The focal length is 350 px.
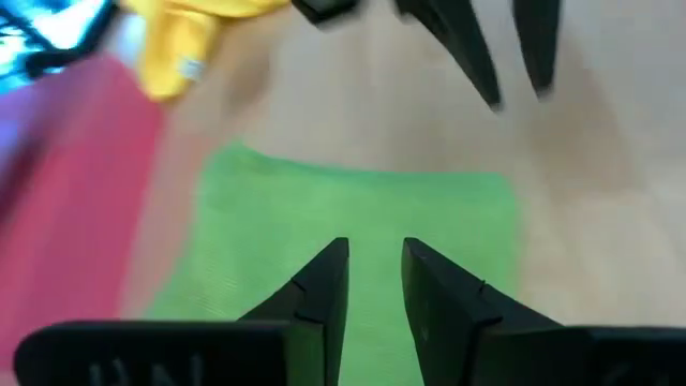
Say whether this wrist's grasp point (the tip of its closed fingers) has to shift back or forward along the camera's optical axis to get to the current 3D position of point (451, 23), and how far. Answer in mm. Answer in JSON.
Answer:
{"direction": "forward", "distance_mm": 41}

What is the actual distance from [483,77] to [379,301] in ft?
0.40

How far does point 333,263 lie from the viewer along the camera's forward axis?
85mm

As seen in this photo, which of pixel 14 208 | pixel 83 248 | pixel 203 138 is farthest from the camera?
pixel 14 208

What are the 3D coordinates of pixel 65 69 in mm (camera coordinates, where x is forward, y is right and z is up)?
(320, -261, 119)

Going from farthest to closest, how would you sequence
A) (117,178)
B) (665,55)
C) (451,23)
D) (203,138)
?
(203,138) > (117,178) > (665,55) > (451,23)

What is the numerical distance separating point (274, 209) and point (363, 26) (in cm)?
18.9

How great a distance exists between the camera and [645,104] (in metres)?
0.19

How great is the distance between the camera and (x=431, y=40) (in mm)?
275

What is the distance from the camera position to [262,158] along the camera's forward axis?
0.889 feet

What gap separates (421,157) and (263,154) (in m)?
0.12

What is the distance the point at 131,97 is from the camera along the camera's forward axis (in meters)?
0.30

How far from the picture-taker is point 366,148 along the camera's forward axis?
24.3cm

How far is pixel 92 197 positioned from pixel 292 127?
15.3cm

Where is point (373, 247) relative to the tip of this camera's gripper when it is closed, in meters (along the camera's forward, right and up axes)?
(0.095, 0.006, -0.011)

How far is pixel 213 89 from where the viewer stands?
34.1cm

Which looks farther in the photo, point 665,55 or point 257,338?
point 665,55

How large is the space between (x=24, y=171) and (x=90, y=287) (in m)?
0.23

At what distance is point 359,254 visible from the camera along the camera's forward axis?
0.20m

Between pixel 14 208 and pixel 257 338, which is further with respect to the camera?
pixel 14 208

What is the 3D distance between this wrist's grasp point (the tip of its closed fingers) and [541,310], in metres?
0.10

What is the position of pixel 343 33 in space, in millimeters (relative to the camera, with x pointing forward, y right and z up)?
(317, -2, 149)

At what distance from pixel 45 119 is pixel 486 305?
0.47m

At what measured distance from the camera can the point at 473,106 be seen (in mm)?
230

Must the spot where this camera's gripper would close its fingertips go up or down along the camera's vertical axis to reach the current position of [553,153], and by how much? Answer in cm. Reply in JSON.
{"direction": "up", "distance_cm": 4.3}

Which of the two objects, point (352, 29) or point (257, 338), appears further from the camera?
point (352, 29)

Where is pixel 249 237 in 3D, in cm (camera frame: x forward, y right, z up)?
(23.8, -6.6, -2.8)
